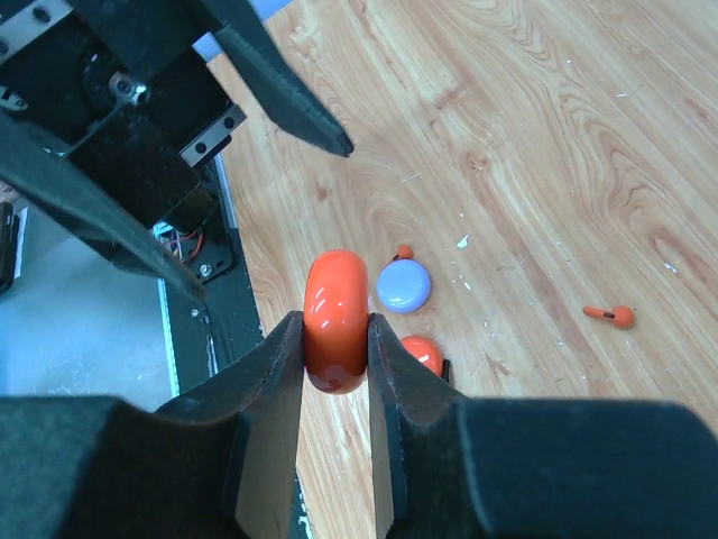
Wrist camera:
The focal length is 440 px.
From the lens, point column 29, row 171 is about 15.6 centimeters away.
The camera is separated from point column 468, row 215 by 41.1 centimeters.
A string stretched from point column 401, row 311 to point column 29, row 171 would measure 29.4 centimeters.
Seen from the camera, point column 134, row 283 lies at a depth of 57.3 centimeters.
